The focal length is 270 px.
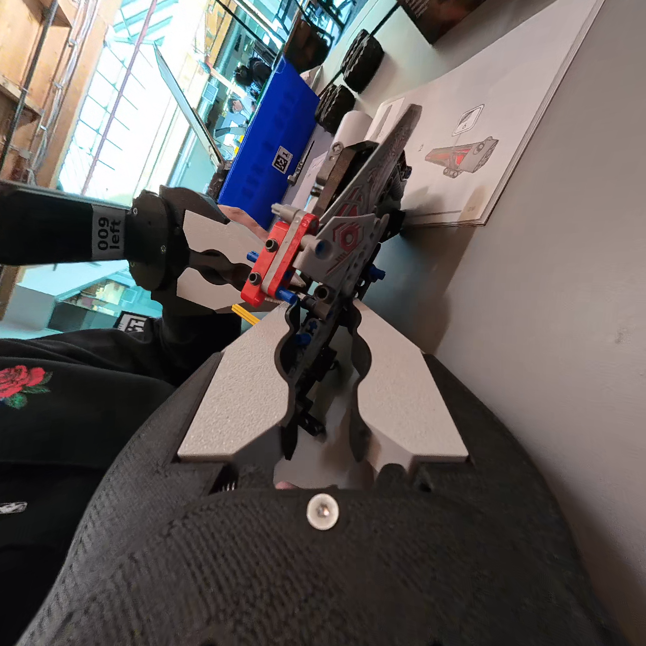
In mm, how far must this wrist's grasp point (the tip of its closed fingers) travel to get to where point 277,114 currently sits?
513

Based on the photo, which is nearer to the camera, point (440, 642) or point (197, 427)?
point (440, 642)

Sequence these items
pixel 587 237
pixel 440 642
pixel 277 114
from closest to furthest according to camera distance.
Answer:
pixel 440 642
pixel 587 237
pixel 277 114

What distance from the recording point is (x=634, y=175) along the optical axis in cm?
9.1

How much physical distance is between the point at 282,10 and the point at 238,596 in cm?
477.2

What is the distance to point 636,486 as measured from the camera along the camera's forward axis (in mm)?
69

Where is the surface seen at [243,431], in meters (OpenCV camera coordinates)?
(-0.020, 0.027, 0.068)

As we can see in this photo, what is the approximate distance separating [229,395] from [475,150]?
0.601ft

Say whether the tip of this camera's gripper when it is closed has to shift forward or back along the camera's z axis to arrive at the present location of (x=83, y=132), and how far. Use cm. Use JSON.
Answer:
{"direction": "forward", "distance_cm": 429.0}

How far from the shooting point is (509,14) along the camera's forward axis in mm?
174

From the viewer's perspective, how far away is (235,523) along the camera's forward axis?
4.8cm

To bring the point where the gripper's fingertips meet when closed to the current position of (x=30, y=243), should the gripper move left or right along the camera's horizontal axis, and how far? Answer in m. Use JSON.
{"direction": "left", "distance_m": 0.169}

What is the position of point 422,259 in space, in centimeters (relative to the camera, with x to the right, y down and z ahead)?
(5.9, -3.7, 16.1)

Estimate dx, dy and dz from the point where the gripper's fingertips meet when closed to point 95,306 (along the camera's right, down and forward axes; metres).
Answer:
(-4.029, -0.281, 4.652)

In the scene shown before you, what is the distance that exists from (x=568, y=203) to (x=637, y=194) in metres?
0.019

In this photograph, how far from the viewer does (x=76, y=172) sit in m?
4.532

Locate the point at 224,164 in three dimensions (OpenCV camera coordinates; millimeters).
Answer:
(-462, -746, 1273)

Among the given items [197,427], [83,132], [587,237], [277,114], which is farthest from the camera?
[83,132]

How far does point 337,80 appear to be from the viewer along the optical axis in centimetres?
51.9

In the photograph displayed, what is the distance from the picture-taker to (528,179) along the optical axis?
12.3cm

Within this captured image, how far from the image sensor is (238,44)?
4494mm

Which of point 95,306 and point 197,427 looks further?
point 95,306

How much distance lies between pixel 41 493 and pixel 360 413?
29.8 cm

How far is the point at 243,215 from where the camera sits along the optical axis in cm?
22.6

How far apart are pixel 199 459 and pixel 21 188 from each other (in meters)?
0.190

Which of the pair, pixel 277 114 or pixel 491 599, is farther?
pixel 277 114

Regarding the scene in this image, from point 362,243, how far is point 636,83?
114 mm
